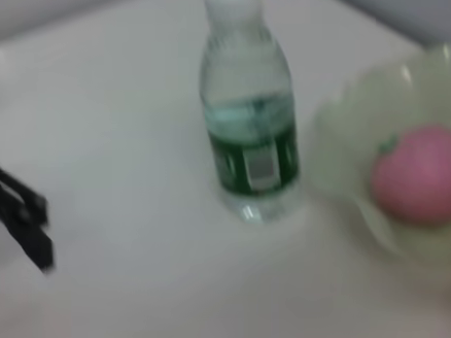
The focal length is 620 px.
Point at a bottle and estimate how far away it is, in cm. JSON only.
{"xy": [250, 129], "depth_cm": 38.9}
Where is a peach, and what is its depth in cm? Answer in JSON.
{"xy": [425, 175], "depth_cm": 38.5}
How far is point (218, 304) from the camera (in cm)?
39.8
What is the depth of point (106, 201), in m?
0.495
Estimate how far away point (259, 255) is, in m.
0.422
